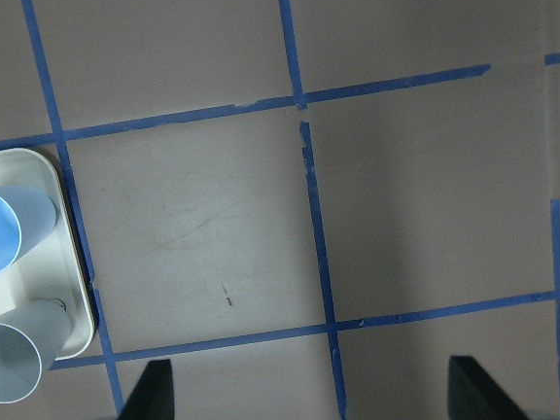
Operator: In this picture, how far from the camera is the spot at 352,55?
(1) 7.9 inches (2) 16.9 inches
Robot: (2)
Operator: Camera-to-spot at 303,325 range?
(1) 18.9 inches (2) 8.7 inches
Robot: (1)
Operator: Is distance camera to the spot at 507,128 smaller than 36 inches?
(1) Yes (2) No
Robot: (1)
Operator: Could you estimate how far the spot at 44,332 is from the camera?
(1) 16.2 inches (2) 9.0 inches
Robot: (1)
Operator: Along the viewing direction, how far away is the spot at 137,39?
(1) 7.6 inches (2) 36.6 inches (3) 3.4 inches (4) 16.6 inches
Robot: (4)
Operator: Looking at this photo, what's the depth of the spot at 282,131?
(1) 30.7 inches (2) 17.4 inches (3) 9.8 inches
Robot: (2)
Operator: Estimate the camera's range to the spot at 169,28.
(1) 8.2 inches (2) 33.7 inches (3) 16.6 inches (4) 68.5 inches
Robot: (3)
